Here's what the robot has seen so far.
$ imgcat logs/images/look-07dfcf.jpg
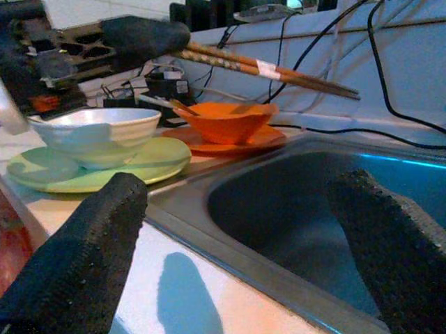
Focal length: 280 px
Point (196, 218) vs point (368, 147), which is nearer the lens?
point (196, 218)
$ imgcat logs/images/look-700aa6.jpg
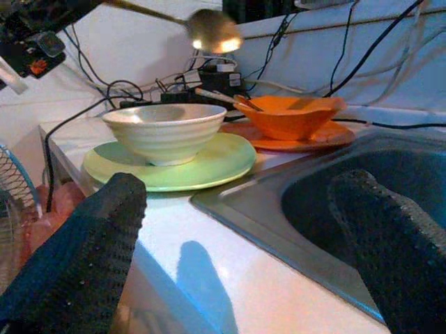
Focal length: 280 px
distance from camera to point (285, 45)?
roughly 68.5 cm
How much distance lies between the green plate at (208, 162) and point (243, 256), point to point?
roughly 17.1 cm
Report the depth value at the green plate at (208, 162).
roughly 35.0 cm
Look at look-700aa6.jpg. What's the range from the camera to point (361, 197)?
roughly 8.2 cm
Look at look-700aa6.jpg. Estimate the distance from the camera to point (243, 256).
roughly 19.6 cm
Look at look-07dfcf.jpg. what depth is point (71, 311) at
roughly 5.5 cm
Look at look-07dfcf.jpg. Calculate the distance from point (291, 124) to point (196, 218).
roughly 43.8 cm
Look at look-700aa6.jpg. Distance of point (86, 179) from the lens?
roughly 34.6 cm
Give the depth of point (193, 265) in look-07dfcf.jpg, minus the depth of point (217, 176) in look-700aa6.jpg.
-11.7 cm
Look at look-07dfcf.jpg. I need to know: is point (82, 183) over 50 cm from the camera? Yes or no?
no
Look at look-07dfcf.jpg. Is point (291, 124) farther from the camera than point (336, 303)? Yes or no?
yes
